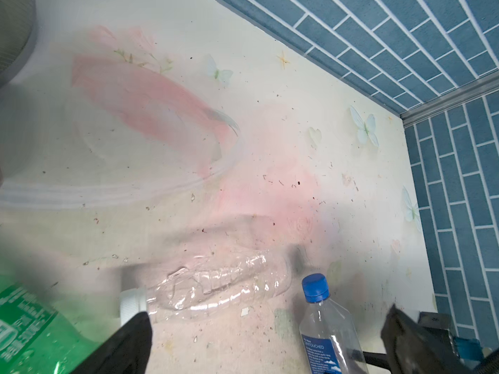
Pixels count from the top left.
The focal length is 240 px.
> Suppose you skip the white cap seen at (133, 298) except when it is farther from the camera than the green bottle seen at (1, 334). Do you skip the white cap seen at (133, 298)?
No.
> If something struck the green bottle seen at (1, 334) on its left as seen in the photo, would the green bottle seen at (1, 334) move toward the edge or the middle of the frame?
The middle.
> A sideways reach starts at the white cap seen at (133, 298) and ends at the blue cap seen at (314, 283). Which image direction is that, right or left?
Right.
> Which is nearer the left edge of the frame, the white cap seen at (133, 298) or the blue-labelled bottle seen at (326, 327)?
The white cap.
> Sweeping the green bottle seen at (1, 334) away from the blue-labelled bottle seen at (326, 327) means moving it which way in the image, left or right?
Left.
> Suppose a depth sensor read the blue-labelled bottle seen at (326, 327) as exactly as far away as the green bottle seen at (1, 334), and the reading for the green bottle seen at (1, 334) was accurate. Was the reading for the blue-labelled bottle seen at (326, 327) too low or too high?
Too low.
